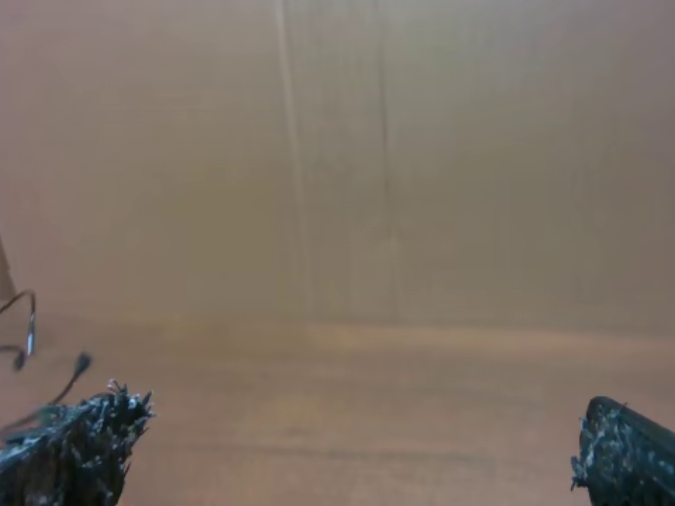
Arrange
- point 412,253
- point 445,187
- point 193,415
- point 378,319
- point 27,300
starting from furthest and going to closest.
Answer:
point 27,300
point 378,319
point 412,253
point 445,187
point 193,415

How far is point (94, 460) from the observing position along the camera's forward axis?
0.08 m

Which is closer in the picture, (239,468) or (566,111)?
(239,468)

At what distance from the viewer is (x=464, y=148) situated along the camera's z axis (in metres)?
0.57

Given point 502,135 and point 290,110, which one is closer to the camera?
point 502,135

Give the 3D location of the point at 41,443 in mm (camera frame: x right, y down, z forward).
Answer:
(-45, 29, 72)

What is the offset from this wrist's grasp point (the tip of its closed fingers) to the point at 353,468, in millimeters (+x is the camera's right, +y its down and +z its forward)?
(10, 154, 302)

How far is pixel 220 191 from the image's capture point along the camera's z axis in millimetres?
728

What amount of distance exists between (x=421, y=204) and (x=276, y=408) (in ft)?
1.04

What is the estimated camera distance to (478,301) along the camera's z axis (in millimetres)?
619

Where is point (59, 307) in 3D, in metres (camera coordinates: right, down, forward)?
(-0.542, 0.106, 0.917)

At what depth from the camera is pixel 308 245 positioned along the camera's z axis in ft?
2.28

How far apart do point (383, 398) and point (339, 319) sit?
8.78 inches

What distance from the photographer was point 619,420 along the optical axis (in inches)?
3.14

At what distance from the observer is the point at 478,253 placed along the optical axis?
0.60 meters

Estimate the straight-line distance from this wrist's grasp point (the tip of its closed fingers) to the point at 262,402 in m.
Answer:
0.45

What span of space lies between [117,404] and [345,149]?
1.877 feet

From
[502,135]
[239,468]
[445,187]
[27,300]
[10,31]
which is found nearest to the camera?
[239,468]

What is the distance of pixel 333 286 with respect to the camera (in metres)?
0.70

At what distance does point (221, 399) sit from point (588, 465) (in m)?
0.49

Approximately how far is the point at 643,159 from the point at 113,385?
698 millimetres

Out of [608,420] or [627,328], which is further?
[627,328]

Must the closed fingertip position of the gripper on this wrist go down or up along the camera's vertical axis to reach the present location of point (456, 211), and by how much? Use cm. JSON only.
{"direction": "up", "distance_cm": 9.0}

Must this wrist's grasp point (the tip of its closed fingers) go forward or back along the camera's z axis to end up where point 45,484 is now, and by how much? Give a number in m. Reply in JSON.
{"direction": "back", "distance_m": 0.024}

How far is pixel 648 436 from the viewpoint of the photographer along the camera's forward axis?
7.2 cm

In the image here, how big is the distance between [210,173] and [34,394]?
1.242ft

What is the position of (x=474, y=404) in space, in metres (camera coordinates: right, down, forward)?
(0.142, 0.156, 0.462)
